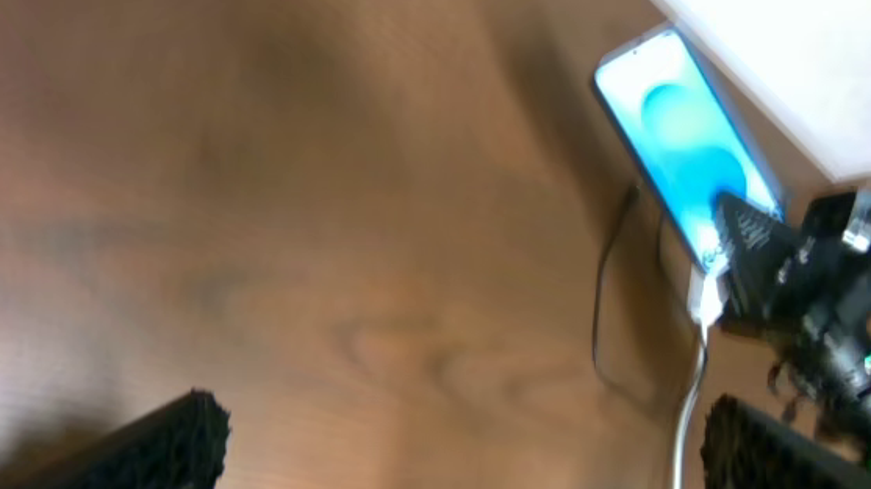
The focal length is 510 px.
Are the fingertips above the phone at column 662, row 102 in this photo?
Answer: no
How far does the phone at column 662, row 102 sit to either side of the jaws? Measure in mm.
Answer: right by 127
